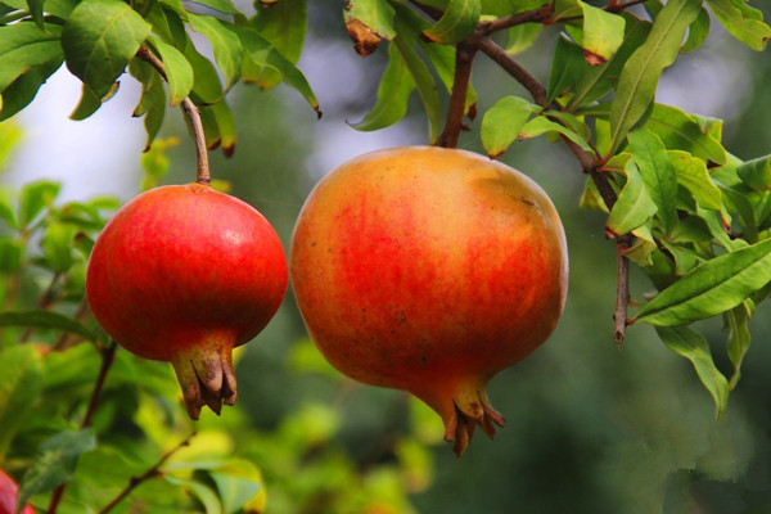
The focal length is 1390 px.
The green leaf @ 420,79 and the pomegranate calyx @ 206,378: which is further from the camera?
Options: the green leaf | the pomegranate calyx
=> the green leaf
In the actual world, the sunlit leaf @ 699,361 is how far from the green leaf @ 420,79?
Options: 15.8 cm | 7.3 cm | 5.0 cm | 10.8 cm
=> 15.8 cm
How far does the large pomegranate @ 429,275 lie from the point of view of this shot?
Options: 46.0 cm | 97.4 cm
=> 46.0 cm
